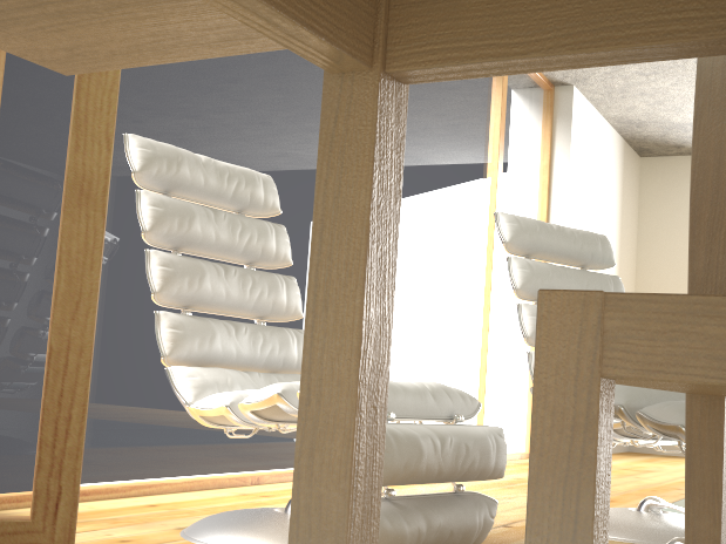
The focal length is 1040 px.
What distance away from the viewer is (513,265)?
10.8 ft

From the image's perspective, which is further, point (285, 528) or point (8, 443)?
point (285, 528)

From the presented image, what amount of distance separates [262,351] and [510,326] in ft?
12.3

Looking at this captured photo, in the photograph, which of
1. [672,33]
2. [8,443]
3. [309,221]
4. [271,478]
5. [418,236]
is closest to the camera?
[672,33]

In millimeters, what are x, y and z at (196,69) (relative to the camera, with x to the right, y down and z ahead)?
(-542, -659, 3384)

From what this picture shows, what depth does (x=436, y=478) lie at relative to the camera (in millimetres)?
2234

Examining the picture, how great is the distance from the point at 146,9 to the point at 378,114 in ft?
1.00

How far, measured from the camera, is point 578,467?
1.96 ft

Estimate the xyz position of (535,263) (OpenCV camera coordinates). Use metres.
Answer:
(0.55, -0.03, 3.32)

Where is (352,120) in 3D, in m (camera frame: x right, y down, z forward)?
(-0.01, -0.12, 0.84)

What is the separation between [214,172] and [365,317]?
2.03 meters

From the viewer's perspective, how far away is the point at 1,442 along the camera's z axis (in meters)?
1.89

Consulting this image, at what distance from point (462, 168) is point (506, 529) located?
287 cm

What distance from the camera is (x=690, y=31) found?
73 cm

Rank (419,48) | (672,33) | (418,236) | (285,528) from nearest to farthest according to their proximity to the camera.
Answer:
1. (672,33)
2. (419,48)
3. (285,528)
4. (418,236)

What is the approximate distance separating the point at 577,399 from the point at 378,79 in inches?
13.7

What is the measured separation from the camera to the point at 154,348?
3.21 meters

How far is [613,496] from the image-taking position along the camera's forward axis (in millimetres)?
4255

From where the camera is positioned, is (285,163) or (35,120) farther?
(285,163)

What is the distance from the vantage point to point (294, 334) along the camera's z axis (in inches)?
111

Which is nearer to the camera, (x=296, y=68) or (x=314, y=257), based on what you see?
(x=314, y=257)

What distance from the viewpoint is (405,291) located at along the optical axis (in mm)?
4874

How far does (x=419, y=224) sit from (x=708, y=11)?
429 cm
